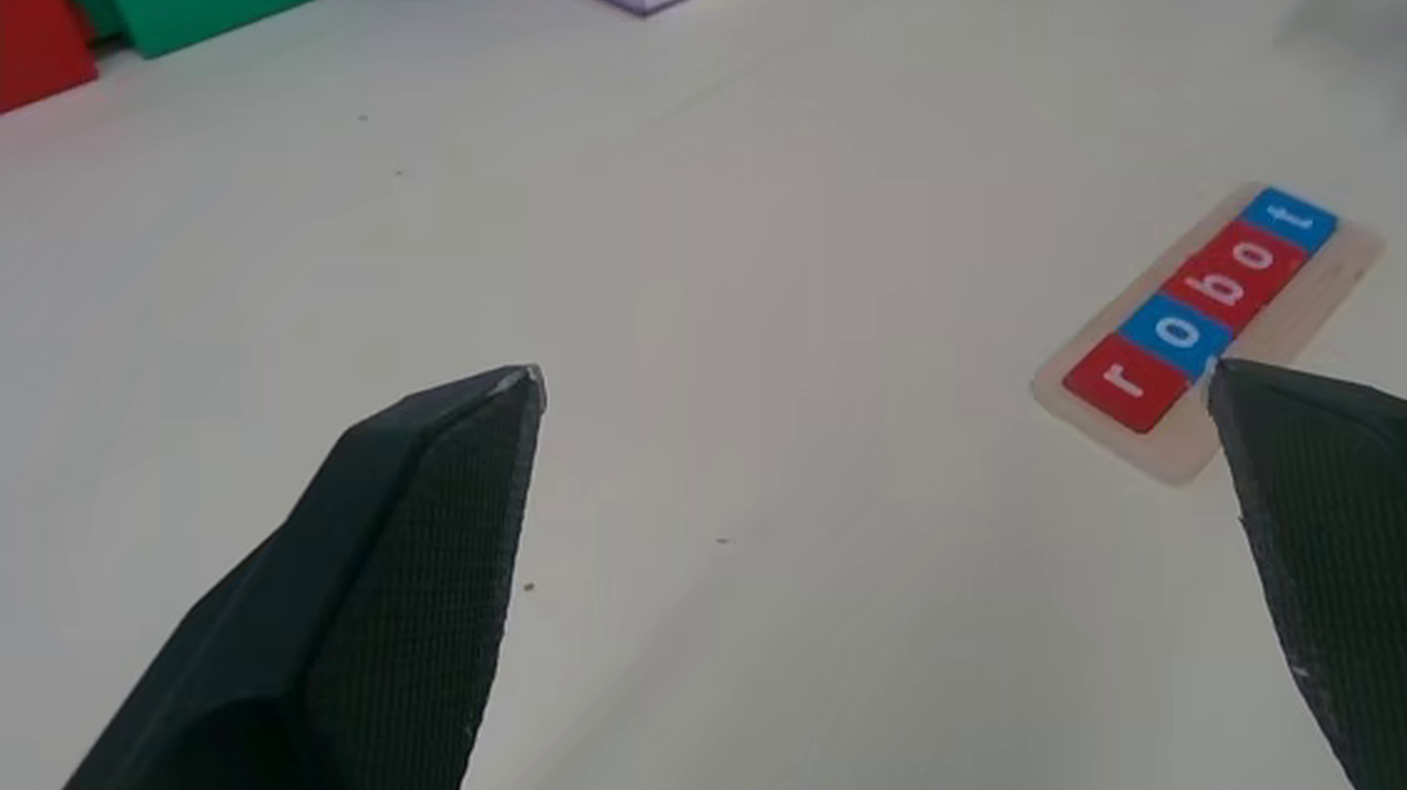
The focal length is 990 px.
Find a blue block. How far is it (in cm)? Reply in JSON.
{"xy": [1274, 212], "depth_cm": 43.8}
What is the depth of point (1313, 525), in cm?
8.5
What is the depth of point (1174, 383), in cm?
36.1
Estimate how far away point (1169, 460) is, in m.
0.34
